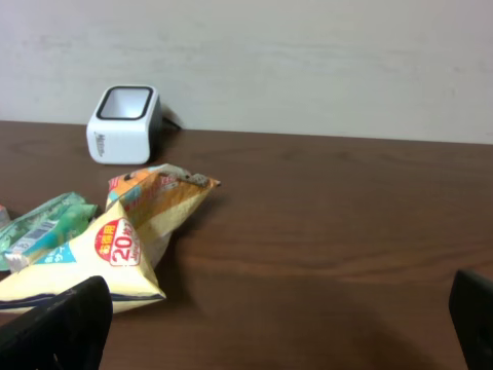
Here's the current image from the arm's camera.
With the gripper as reference, the snack bag at (103, 253) sits to the left.
Moving straight along its axis, the tool tip reaches the level of the snack bag at (103, 253) after 115 mm.
